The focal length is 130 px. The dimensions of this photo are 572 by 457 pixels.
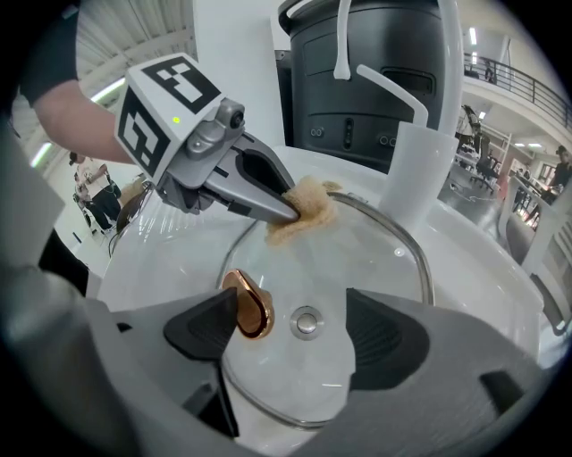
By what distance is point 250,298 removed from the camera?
0.10 metres

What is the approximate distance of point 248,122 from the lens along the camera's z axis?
383 millimetres

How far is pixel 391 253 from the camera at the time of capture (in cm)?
12.0

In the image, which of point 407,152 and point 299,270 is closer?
point 407,152

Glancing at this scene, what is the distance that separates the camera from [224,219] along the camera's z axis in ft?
0.93

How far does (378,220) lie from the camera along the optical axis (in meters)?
0.13

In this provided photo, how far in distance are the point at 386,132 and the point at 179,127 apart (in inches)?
16.40

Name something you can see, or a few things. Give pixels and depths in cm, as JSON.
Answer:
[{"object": "copper knob", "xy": [248, 303], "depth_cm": 9.5}]

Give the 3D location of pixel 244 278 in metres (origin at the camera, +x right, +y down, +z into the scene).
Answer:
(-0.040, 0.048, 0.108)

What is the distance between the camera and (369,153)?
1.061 feet

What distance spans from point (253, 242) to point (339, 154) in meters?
0.38

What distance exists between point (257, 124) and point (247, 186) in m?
0.42

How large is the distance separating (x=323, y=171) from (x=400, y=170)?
18.9 centimetres

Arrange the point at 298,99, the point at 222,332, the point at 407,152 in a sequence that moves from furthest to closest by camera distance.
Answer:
the point at 298,99 → the point at 407,152 → the point at 222,332

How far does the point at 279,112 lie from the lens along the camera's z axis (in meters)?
0.40

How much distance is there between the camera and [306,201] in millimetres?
145

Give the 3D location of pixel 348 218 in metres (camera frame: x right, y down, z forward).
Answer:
(0.077, -0.008, 0.171)

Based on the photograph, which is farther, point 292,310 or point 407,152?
point 292,310
